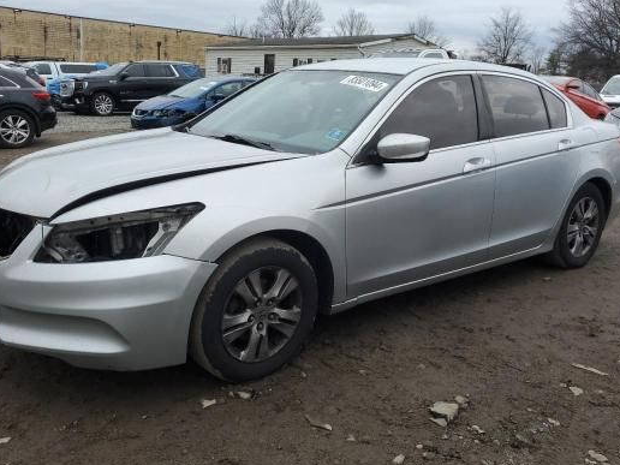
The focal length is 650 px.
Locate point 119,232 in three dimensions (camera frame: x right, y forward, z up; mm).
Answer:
(-837, 2853, 0)

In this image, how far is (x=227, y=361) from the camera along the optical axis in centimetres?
309

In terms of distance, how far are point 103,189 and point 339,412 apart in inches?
58.4

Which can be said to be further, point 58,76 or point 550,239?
point 58,76

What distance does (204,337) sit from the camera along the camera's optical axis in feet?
9.79

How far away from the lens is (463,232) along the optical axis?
408 cm

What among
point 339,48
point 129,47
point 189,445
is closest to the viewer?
point 189,445

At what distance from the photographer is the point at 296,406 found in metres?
3.07

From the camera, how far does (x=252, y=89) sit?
4.70 metres

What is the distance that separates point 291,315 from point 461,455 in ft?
3.45

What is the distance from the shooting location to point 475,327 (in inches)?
161

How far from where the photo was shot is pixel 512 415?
3065 mm

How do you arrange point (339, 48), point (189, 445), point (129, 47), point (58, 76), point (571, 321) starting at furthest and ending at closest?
point (129, 47)
point (339, 48)
point (58, 76)
point (571, 321)
point (189, 445)

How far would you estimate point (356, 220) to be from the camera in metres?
3.45

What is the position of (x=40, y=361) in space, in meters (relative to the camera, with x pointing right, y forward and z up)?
(-1.42, 3.42, -0.68)

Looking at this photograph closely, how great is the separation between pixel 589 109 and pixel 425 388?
11.0m

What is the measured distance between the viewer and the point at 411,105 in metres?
3.88

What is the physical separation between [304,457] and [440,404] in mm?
785

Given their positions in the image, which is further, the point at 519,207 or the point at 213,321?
the point at 519,207

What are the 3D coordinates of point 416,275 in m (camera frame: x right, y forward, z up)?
(0.63, 3.88, -0.26)

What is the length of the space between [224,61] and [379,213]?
1603 inches

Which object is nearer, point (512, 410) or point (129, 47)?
point (512, 410)

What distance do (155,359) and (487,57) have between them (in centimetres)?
6911
